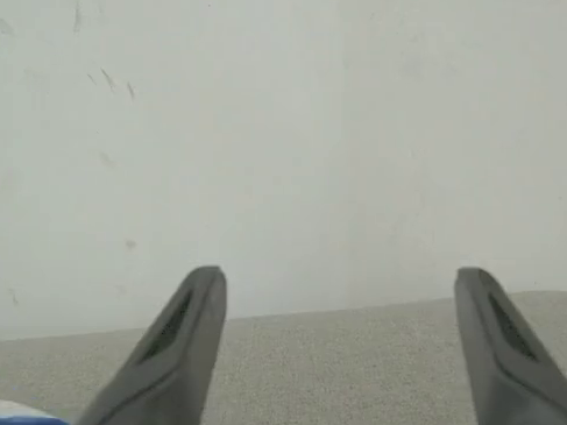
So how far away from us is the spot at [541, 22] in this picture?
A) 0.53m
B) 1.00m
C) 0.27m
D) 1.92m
A
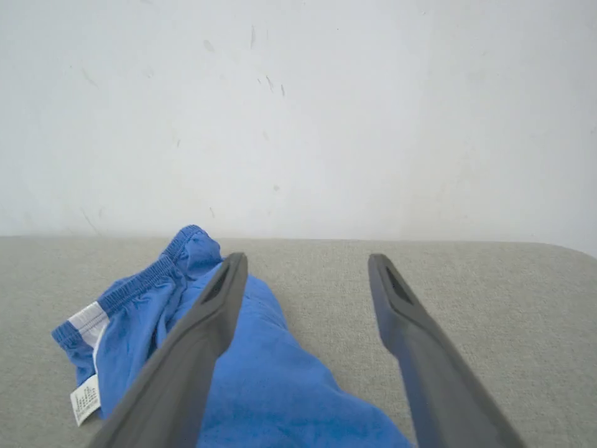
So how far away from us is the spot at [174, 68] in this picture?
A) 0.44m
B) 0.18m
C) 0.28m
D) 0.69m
A
